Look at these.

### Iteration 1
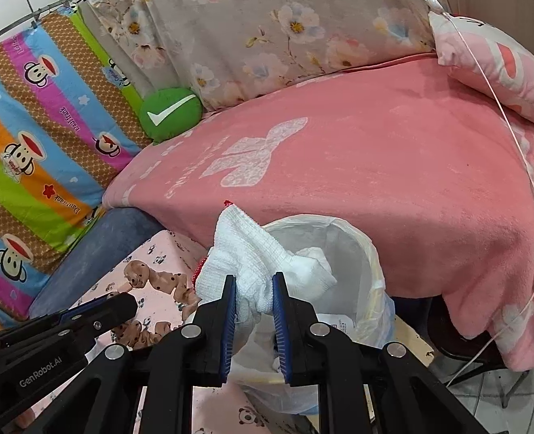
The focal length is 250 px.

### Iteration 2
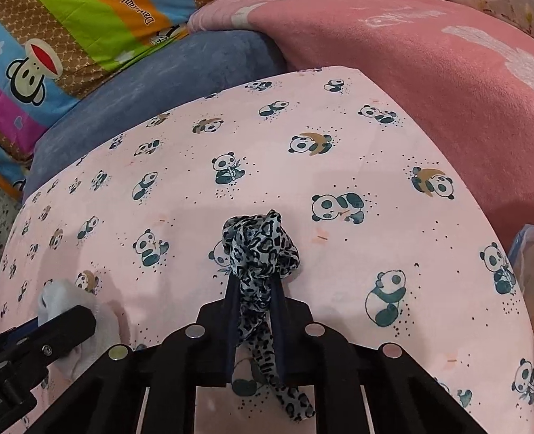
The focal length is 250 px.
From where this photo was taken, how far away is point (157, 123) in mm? roughly 284mm
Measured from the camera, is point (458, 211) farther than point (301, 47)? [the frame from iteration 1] no
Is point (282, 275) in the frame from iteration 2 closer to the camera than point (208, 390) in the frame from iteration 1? yes
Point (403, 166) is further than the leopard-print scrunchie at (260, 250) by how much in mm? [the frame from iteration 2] roughly 46mm
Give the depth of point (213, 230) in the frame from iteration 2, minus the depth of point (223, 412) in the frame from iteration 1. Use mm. -41mm
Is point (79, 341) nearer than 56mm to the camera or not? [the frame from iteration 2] no
